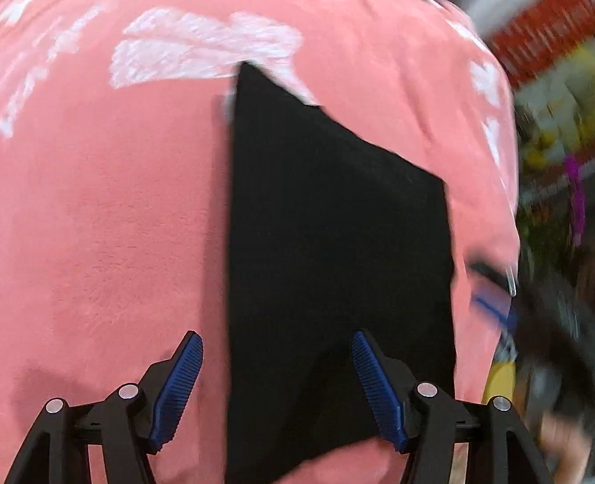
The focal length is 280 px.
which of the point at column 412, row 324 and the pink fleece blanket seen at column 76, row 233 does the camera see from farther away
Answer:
The point at column 412, row 324 is the more distant one.
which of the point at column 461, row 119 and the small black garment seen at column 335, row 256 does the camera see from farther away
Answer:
The point at column 461, row 119 is the more distant one.
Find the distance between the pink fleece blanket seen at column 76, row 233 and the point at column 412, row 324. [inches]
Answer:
Around 9.5 inches.
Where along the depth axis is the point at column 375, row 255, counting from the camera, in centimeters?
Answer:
19.9 centimeters, roughly.
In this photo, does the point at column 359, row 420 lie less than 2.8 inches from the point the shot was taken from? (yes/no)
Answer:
No.
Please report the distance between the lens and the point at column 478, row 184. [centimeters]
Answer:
Close to 40.3 centimeters.
